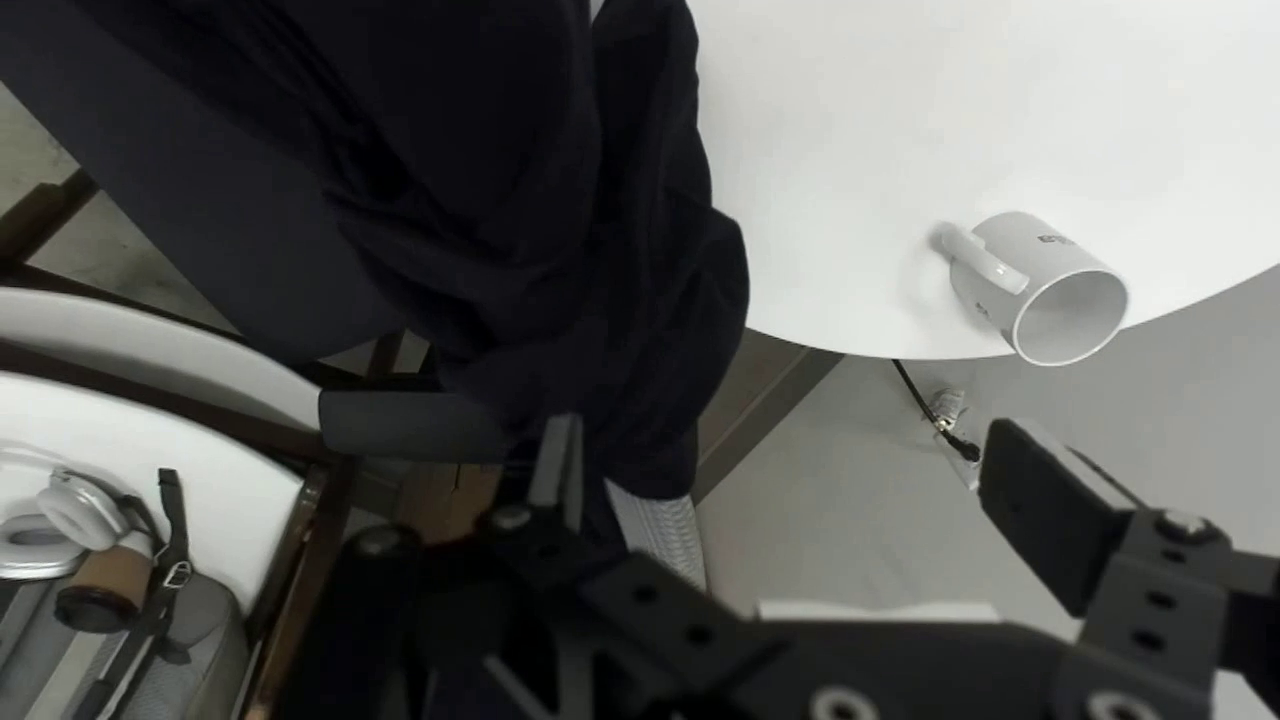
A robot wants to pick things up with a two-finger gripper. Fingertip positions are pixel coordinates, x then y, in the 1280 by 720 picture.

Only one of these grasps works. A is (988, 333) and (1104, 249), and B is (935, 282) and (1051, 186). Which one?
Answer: A

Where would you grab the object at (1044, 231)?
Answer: [[992, 339], [1099, 247]]

